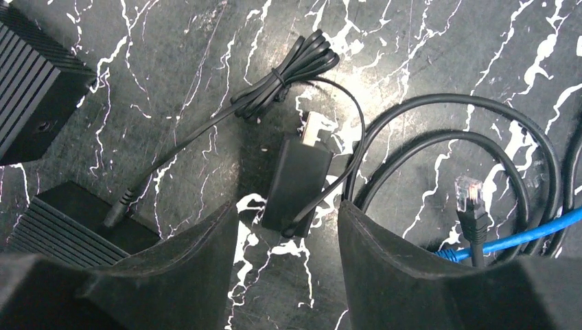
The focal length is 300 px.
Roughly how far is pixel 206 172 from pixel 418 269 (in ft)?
0.472

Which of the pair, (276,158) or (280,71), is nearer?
(280,71)

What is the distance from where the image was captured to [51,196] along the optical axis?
0.165 metres

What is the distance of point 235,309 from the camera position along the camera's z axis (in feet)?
0.674

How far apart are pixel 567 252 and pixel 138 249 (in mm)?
279

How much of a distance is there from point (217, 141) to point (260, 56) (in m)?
0.056

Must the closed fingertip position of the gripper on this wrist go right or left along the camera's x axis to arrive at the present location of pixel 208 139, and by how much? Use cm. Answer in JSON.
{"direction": "left", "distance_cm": 4.8}

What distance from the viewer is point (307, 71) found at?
6.46 inches

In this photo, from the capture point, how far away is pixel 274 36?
0.547 ft

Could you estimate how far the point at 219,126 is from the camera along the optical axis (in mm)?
178

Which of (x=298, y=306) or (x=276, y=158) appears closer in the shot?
(x=276, y=158)

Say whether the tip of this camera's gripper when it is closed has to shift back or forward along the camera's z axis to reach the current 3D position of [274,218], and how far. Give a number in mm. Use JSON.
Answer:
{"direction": "forward", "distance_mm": 21}

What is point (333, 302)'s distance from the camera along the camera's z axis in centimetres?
20.5

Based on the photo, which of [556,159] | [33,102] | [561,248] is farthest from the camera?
[561,248]

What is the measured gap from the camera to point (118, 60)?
0.553 feet

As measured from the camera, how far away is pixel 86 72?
0.533ft

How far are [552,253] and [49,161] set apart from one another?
12.90 inches

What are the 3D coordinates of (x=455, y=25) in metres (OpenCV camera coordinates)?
(0.093, -0.081, 0.166)

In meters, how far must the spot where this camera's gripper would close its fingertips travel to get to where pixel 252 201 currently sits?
0.045

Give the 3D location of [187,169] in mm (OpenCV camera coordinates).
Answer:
(-64, 1, 183)

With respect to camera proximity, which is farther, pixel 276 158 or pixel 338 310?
pixel 338 310

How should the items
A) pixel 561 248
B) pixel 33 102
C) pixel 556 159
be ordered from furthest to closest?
pixel 561 248 → pixel 556 159 → pixel 33 102

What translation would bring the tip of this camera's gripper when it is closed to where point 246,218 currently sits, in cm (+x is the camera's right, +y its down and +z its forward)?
(-2.7, 1.4, 4.2)

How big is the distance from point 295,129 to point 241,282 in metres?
0.109

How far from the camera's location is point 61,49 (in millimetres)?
162

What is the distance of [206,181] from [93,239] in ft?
0.227

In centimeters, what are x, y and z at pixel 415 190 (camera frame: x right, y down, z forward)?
(7.9, 1.4, 18.8)
